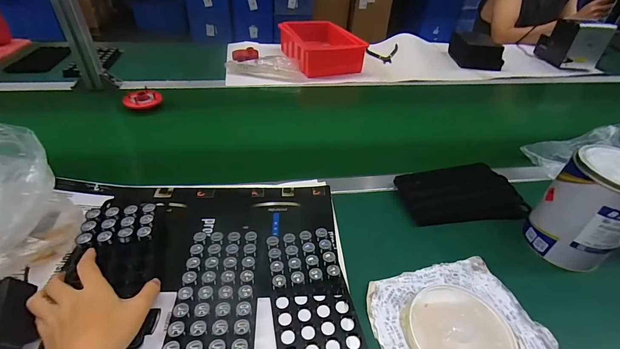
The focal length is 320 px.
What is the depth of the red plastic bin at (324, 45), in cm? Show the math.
Edges: (280, 48), (369, 44)
Physical size across the line of sight ≈ 28.8 cm
Size in the image = √((369 - 280)² + (48 - 44)²) = 89 px
Distance = focal length × physical size / size in the image = 320 × 28.8 / 89 = 103.6 cm
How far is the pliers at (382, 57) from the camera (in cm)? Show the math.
Edges: (366, 52), (398, 46)
Physical size across the line of sight ≈ 11.6 cm
Size in the image = √((398 - 366)² + (52 - 46)²) = 33 px
Distance = focal length × physical size / size in the image = 320 × 11.6 / 33 = 112.5 cm
